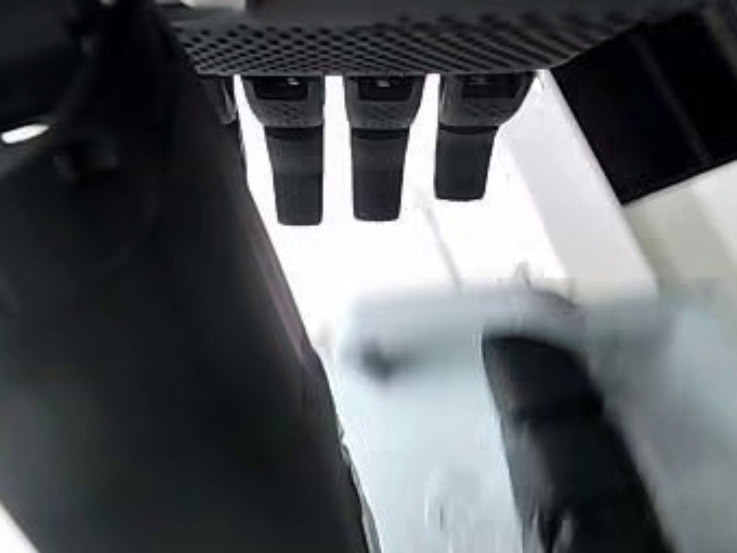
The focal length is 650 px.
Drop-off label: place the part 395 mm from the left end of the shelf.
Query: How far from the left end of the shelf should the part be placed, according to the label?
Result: 395 mm
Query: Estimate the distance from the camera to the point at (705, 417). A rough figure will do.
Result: Roughly 17cm from the viewpoint.
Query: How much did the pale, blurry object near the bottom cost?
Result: Can't tell from the photo.
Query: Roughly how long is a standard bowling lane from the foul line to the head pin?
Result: About 18 metres (60 feet).
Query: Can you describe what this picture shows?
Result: It's a blurry close-up of dark robotic parts, with three black finger-like pieces pointing down from a textured edge at the top and a pale object below, against a bright white background.
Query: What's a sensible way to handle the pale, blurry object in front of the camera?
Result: Grip it gently and move slowly.
